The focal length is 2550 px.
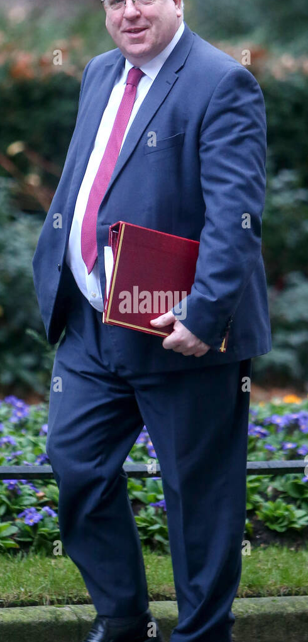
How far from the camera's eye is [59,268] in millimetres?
7606

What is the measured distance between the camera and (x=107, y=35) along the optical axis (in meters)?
22.2

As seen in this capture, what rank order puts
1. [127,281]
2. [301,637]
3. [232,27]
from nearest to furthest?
[127,281] → [301,637] → [232,27]

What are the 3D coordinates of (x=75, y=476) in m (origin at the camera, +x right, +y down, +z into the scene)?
(-0.23, 0.46, 7.51)

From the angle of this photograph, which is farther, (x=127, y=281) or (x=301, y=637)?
(x=301, y=637)

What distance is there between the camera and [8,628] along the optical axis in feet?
26.4

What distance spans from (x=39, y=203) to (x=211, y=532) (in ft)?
36.9

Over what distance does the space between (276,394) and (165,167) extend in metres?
11.8

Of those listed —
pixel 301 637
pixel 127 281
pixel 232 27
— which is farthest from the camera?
pixel 232 27

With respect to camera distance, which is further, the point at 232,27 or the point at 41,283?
the point at 232,27

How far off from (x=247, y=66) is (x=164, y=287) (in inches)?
492

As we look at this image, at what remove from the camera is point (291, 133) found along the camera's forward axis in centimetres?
2048

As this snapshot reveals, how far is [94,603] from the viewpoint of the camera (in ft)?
25.3

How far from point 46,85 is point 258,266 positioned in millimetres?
11269

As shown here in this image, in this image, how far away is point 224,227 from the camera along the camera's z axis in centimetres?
699

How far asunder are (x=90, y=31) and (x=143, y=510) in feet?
45.2

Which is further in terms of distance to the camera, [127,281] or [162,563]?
[162,563]

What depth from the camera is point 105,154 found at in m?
7.57

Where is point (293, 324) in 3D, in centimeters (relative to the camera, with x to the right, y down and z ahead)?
(107, 3, 1950)

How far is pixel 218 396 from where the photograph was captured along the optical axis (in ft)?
24.4

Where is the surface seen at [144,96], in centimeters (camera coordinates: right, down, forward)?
(-3, -67, 757)

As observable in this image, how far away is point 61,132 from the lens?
745 inches

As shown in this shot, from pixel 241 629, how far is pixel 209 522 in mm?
1145
